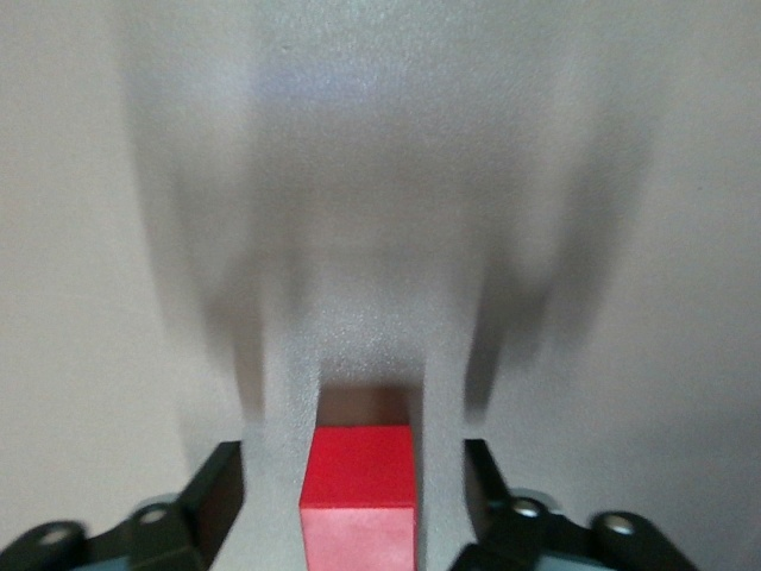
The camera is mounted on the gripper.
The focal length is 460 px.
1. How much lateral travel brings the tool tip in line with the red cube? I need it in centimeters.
0.3 centimeters right, roughly.
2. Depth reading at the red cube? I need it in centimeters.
Depth: 13.4 centimeters.
